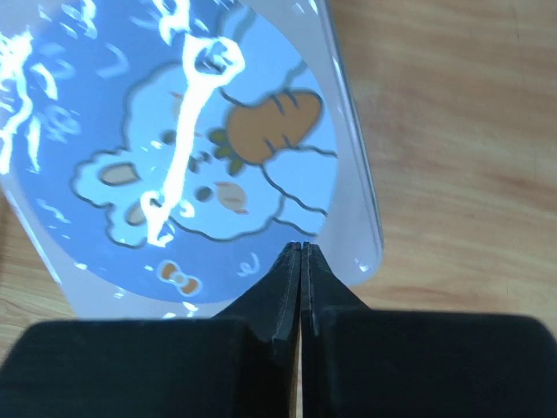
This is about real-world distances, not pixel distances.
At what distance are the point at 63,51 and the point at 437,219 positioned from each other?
0.232 meters

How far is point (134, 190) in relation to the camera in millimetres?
192

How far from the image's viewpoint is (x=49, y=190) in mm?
193

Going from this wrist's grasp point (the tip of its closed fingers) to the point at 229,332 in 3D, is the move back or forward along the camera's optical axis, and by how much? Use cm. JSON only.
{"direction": "back", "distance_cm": 11.0}

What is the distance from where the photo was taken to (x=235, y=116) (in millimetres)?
176

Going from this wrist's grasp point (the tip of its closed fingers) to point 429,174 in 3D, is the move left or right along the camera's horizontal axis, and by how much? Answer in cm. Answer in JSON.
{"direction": "right", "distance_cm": 9.0}

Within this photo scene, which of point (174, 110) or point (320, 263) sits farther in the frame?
point (174, 110)

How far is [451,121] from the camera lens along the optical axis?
0.225m

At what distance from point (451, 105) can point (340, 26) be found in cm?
8.2

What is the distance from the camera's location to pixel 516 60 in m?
0.210

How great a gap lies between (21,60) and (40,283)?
7.31 inches

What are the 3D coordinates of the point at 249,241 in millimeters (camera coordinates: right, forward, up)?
(-15, 199, -17)

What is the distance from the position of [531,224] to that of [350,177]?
15.2 centimetres

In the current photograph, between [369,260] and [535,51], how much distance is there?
0.514 feet

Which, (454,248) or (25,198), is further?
(454,248)

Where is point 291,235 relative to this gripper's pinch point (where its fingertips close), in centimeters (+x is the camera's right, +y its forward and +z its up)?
(-0.1, 4.7, 0.2)

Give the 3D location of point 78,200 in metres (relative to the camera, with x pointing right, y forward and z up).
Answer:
(-0.101, 0.194, 0.004)

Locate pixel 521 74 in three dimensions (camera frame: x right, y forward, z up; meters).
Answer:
(0.145, 0.212, 0.080)

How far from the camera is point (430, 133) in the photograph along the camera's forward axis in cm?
22.9

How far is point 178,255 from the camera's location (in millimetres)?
204

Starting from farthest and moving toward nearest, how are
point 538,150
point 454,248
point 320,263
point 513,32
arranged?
point 454,248
point 538,150
point 513,32
point 320,263

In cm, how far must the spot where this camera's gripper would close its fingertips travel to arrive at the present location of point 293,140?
5.7

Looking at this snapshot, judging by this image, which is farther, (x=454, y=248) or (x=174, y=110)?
(x=454, y=248)

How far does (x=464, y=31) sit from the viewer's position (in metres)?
0.207

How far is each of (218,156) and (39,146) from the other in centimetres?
8.6

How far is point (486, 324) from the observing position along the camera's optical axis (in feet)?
0.104

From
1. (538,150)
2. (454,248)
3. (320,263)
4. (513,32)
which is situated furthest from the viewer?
(454,248)
